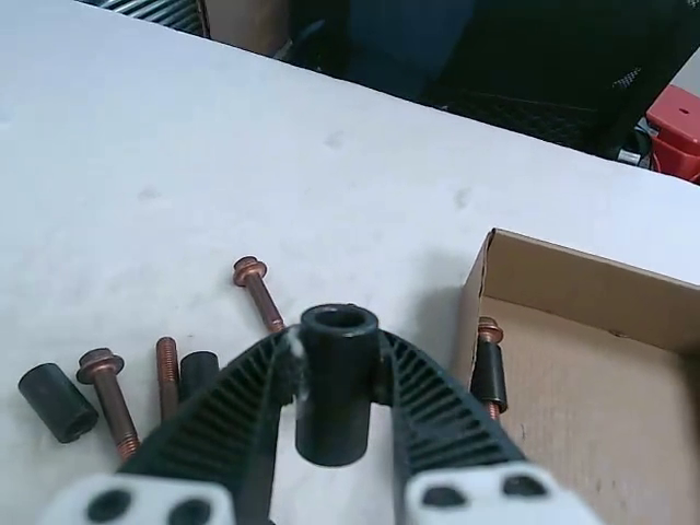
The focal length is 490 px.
1. Guess how far the surface at <621, 46> is from the lens.
Its depth is about 56.1 centimetres.
2. what is distance of the surface at <234, 382> to the camera
Approximately 10.2 centimetres.
3. Give the 3D distance separating the surface at <621, 46> and the box at pixel <569, 279>.
Estimated: 41.7 centimetres.
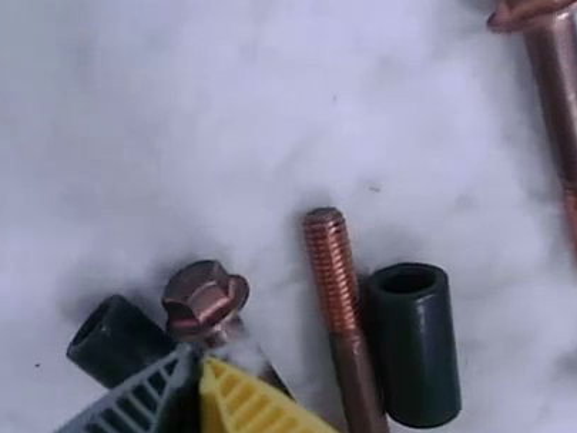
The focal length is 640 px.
4. Guess how far the copper bolt at pixel <205, 296> is from the lens.
Its depth is about 13.2 centimetres.
5. what is distance of the surface at <553, 64> to the camera
Approximately 13.0 centimetres.
6. Give the 3D distance separating the surface at <292, 305> and the copper bolt at pixel <205, 296>.
Estimated: 2.6 centimetres.
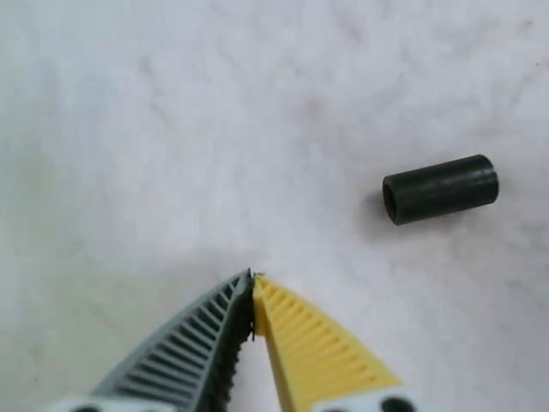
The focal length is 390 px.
7. Guess how far the surface at <437, 92> is from the lens.
Its depth is about 15.2 centimetres.
8. what is distance of the sleeve at pixel <439, 190> to the camera
Approximately 13.1 centimetres.
9. Give the 3D distance separating the surface at <386, 59> and the sleeve at pixel <439, 190>.
Estimated: 6.0 centimetres.
